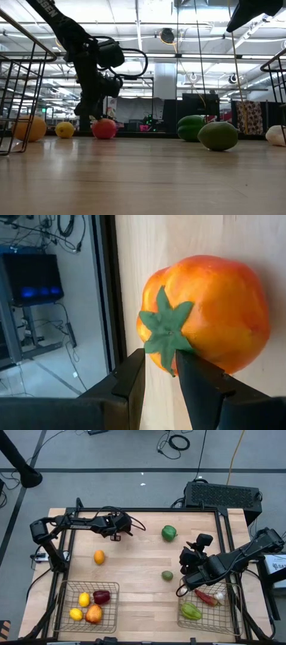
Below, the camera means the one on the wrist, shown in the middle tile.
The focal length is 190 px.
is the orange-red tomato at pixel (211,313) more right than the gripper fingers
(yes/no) Yes.
